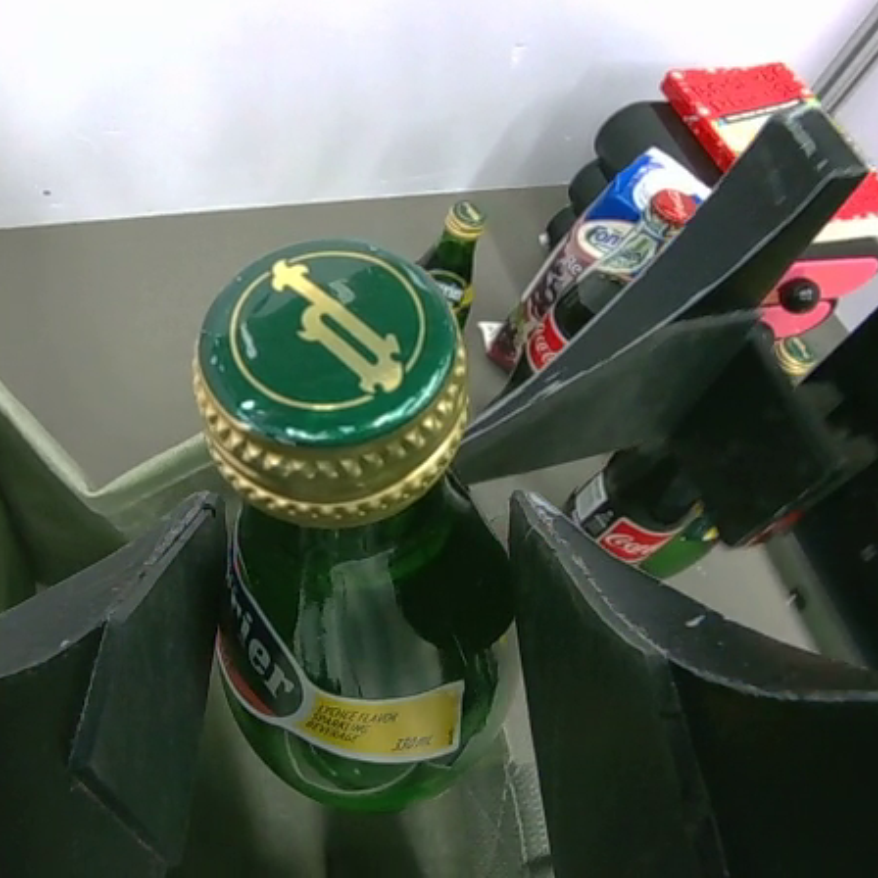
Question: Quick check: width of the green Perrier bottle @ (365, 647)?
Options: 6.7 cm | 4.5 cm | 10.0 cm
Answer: 4.5 cm

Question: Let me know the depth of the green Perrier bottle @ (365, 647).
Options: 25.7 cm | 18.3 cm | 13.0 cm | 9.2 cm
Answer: 13.0 cm

